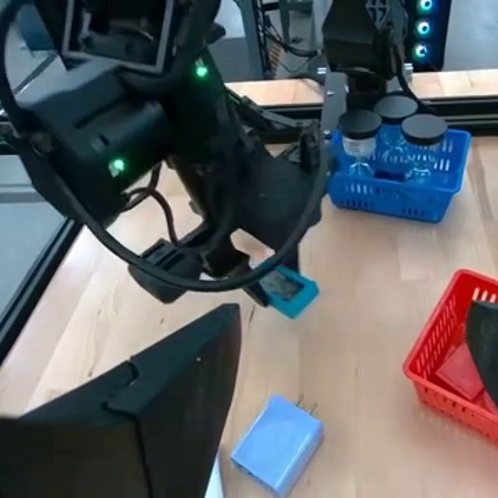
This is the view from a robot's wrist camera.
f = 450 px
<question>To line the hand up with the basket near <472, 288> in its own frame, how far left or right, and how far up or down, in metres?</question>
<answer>Aligning the claw with the basket near <472, 288> in the gripper's frame takes 0.120 m to the right and 0.111 m down.</answer>
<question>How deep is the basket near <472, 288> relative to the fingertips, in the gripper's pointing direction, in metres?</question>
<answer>Moving straight along its axis, the tool tip reaches the level of the basket near <472, 288> after 0.249 m.</answer>
